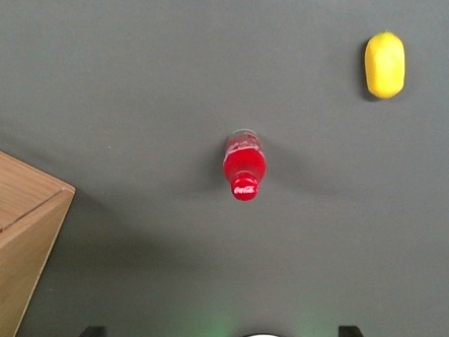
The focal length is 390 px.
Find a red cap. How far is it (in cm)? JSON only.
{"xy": [243, 184], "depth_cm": 39.7}
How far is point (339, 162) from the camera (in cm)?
57.9
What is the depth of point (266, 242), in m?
0.622
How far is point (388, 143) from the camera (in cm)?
57.0
